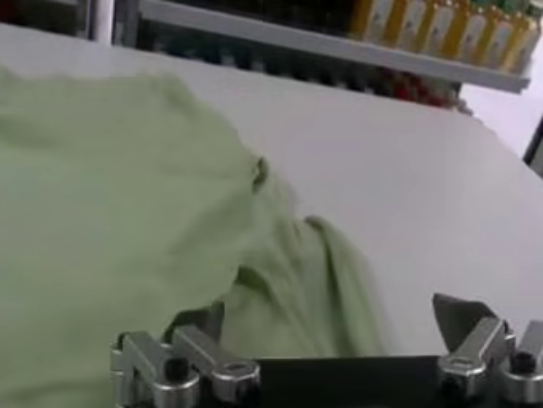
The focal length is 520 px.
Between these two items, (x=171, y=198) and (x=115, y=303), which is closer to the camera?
(x=115, y=303)

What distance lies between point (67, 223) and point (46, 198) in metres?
0.027

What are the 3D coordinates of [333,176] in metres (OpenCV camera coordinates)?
(0.050, -0.022, 0.410)

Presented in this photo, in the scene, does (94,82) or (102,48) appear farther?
(102,48)

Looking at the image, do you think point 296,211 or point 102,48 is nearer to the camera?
point 296,211

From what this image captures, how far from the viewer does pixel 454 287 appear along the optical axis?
1.037ft

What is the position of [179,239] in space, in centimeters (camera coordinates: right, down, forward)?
(-5.0, 2.0, 29.3)

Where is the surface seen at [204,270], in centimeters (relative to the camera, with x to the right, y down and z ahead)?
(-3.4, 3.5, 27.9)

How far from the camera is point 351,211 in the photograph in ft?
1.211

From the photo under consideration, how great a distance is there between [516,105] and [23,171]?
190.4 cm

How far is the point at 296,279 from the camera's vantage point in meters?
0.283

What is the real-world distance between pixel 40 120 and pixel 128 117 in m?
0.061

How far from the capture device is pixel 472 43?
1.151 metres

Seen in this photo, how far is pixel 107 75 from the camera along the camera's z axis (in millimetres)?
477

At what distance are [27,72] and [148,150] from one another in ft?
0.497

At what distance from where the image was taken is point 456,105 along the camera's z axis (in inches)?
53.98

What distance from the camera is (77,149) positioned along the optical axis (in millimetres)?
356

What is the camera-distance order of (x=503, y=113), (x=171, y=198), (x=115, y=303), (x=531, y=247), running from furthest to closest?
(x=503, y=113)
(x=531, y=247)
(x=171, y=198)
(x=115, y=303)

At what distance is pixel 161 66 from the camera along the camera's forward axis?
53.1 centimetres

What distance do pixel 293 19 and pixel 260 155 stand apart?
77.6cm

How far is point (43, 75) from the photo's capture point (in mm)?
441

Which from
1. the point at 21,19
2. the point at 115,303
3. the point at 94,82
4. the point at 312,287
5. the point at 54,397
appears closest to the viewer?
the point at 54,397

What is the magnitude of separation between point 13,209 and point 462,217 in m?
0.304
